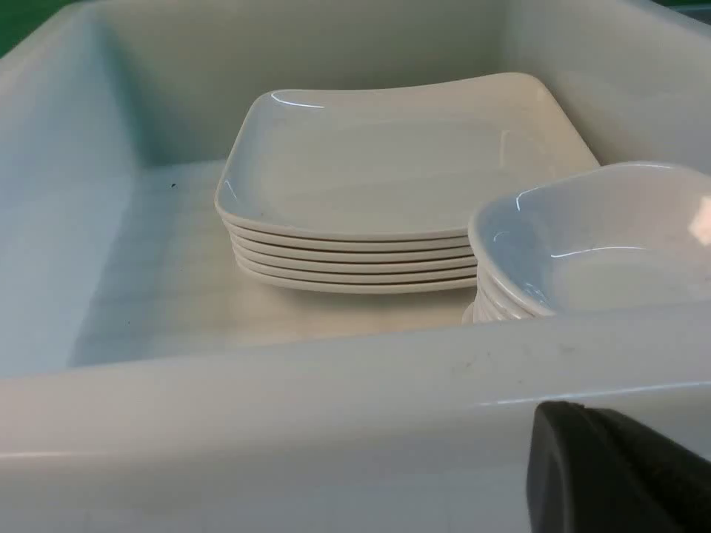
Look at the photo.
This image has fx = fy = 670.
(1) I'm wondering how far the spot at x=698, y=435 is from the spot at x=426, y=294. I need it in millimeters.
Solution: about 256 millimeters
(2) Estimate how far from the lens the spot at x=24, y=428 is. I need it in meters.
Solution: about 0.134 meters
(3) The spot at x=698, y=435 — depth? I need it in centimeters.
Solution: about 14.0 centimeters
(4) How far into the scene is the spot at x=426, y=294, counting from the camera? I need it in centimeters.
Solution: about 39.3 centimeters
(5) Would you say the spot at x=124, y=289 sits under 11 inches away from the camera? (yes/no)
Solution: no
